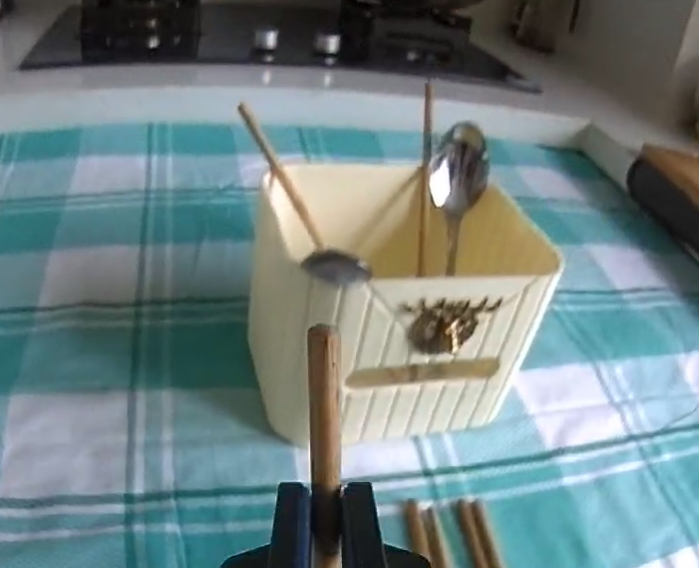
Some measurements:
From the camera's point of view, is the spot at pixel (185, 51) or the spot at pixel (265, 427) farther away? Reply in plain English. In this photo, of the spot at pixel (265, 427) and the spot at pixel (185, 51), the more distant one is the spot at pixel (185, 51).
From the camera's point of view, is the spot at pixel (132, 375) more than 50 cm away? No
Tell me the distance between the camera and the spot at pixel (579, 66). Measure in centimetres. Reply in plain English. The spot at pixel (579, 66) has a depth from the camera of 117.6 cm.
